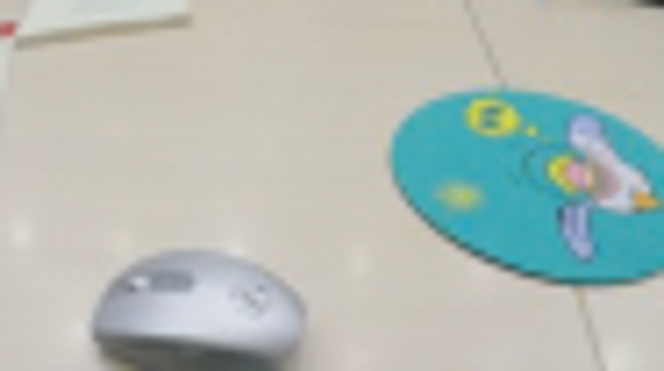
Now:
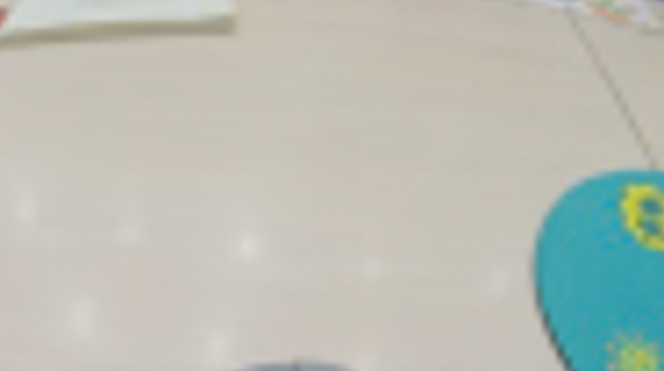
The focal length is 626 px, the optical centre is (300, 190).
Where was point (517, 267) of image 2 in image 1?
[378, 148]
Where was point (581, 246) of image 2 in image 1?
[428, 135]
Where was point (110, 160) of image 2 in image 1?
[107, 108]
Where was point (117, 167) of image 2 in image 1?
[112, 112]
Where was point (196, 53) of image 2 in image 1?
[163, 41]
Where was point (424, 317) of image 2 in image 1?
[310, 176]
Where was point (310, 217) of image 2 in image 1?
[239, 129]
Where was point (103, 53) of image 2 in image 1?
[96, 46]
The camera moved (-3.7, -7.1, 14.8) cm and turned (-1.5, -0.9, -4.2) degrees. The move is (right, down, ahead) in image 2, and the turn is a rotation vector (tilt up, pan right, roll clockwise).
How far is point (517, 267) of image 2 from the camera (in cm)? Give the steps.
In image 1: (378, 148)
Lens distortion: too large to triangulate
Depth by eye ~ 27.4 cm
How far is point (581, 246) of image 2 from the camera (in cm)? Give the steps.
In image 1: (428, 135)
Lens distortion: too large to triangulate
Depth by eye ~ 28.4 cm
